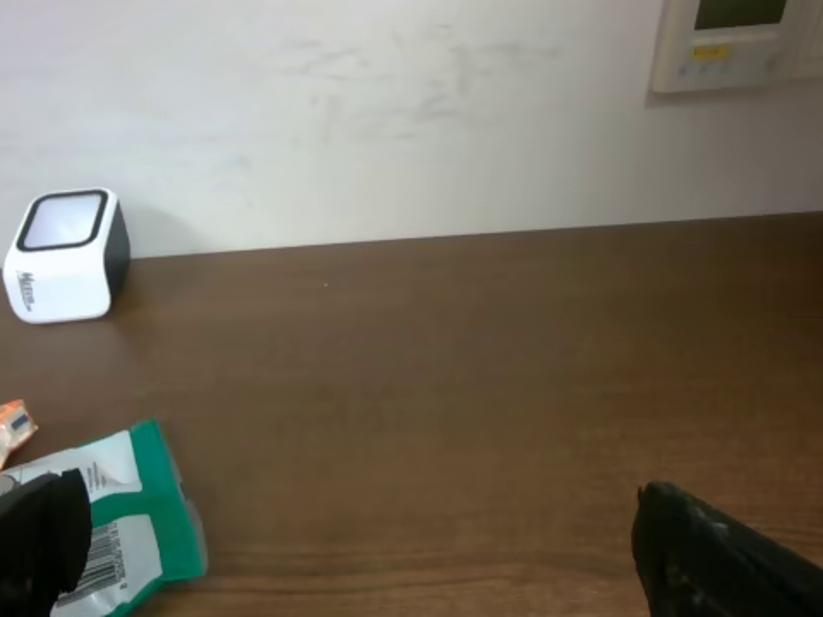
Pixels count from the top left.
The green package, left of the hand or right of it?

left

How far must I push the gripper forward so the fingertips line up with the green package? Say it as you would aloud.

one hundred twenty-five millimetres

